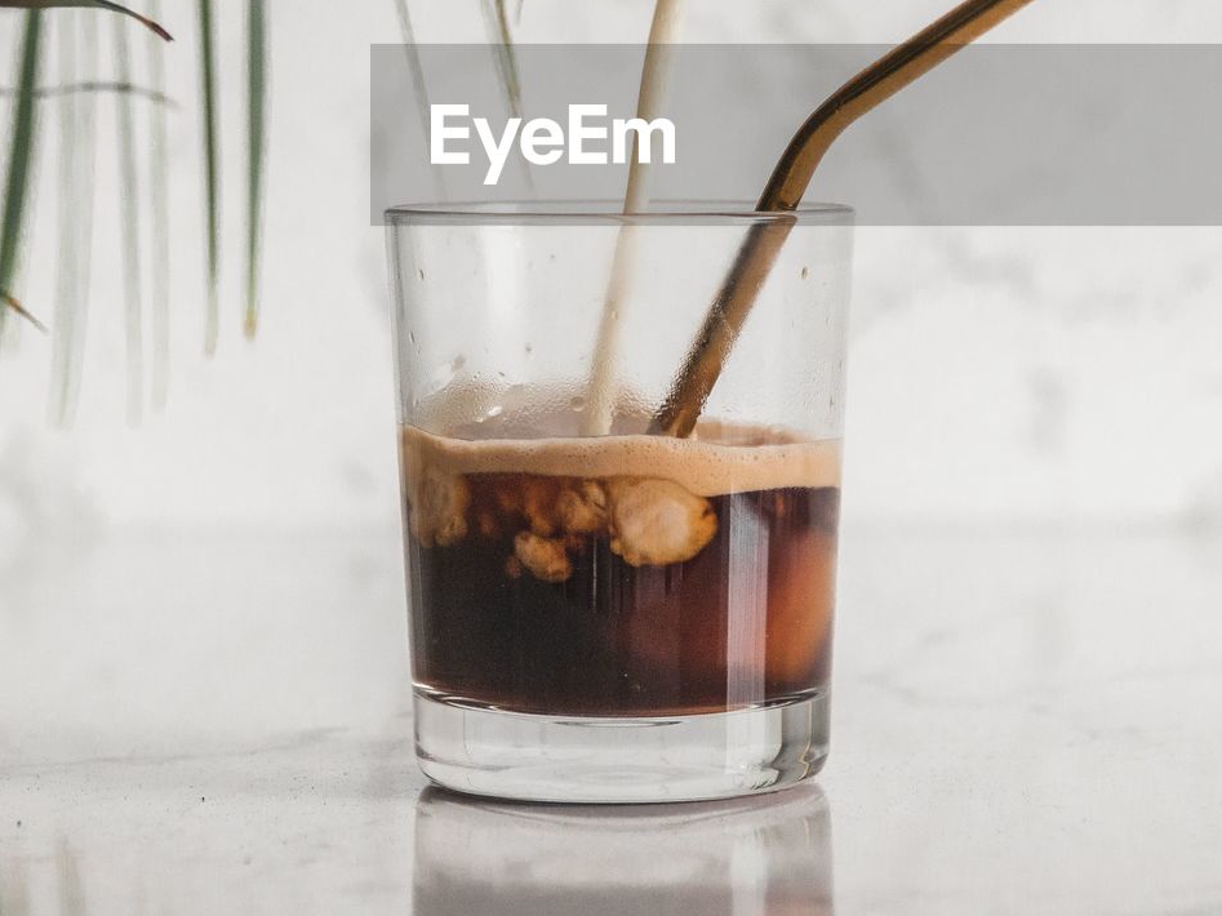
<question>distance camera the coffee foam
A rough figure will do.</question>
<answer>20 inches</answer>
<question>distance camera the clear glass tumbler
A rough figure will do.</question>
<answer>20 inches</answer>
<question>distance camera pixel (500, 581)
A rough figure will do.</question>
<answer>20 inches</answer>
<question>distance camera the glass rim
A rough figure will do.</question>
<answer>21 inches</answer>
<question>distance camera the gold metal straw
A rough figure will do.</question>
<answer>21 inches</answer>
